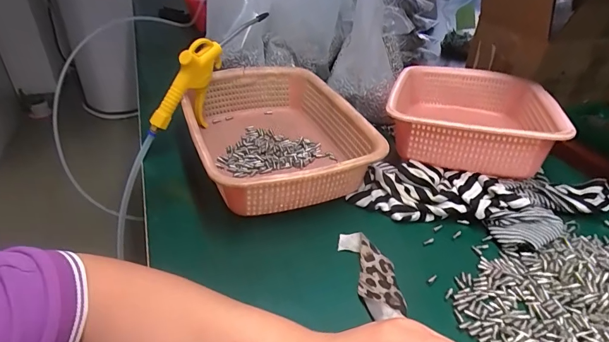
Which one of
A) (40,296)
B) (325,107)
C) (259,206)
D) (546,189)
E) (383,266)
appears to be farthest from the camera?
(325,107)

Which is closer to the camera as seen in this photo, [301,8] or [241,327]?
[241,327]

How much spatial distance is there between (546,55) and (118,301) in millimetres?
709

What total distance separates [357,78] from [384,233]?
0.29m

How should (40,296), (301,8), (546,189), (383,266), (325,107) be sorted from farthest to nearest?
(301,8) > (325,107) > (546,189) > (383,266) > (40,296)

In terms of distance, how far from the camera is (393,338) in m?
0.21

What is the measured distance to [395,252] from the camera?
1.320ft

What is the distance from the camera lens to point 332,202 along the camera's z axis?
1.516 ft

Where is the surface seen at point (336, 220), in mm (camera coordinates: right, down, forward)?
(37, 58, 440)

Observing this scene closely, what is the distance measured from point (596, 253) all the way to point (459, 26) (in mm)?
768

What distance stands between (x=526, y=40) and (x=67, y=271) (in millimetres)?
729

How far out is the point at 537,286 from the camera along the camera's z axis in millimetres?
368

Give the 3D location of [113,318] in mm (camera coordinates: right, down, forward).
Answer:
(-138, 107, 271)

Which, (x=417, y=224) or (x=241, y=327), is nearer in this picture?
(x=241, y=327)

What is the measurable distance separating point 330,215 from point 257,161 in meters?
0.14

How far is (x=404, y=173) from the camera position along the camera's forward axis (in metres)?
0.48

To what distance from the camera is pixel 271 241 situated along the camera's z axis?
1.419ft

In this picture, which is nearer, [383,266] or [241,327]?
[241,327]

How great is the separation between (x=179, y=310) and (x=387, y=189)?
28.1 cm

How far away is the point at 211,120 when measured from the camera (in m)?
0.62

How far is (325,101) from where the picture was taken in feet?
1.96

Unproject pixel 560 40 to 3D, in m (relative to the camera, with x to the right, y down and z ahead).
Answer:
(0.419, -0.214, 0.613)

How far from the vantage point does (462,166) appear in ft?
1.55
